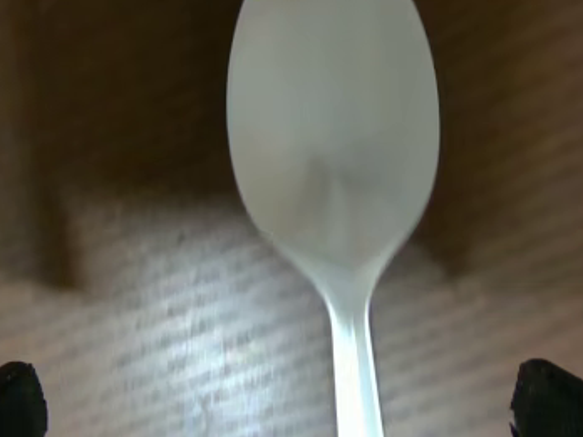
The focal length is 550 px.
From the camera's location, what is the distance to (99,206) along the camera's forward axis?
10.8 centimetres

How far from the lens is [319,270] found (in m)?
0.113

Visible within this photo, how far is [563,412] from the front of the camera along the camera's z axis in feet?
0.269

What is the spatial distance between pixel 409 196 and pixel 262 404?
2.21 inches

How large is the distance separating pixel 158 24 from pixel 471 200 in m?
0.070

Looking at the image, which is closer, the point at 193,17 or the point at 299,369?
the point at 193,17

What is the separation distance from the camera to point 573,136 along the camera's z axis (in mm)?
108

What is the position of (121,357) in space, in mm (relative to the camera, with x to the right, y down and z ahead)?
(-37, 30, 117)

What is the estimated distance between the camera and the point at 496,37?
102 mm

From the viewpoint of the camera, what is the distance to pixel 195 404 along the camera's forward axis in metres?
0.121

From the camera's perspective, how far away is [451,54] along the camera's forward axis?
102mm

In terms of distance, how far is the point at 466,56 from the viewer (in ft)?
0.336

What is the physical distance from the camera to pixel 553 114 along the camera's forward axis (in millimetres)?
106

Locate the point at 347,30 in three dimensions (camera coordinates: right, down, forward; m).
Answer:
(0.010, -0.035, 0.100)

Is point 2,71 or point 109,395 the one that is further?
point 109,395

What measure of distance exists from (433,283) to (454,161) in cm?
2.6

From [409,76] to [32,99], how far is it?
7.2cm

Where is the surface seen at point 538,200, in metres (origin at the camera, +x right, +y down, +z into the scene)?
(0.050, -0.004, 0.111)

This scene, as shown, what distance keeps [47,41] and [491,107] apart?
0.085 metres
